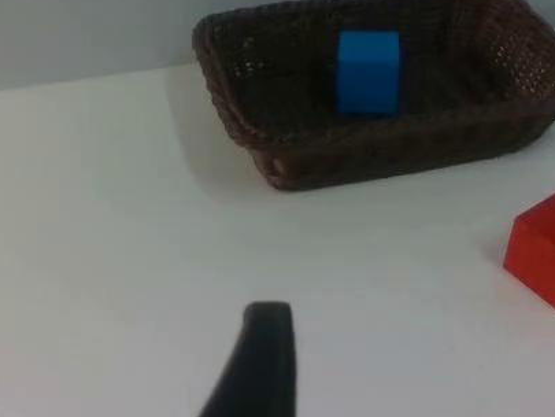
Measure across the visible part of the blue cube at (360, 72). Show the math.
True span ≈ 4.8 cm
Edge pixels: (337, 72), (399, 72)
Apparent span = 399 - 337 = 62 px
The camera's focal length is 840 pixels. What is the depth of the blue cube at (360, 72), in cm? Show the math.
Depth = focal length · true span / apparent span = 840 · 4.8 / 62 = 65.0 cm
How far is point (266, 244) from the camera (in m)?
0.605
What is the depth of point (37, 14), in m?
0.720
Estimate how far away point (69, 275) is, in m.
0.585
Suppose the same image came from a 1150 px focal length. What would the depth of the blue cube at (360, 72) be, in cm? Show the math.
Depth = focal length · true span / apparent span = 1150 · 4.8 / 62 = 89.0 cm
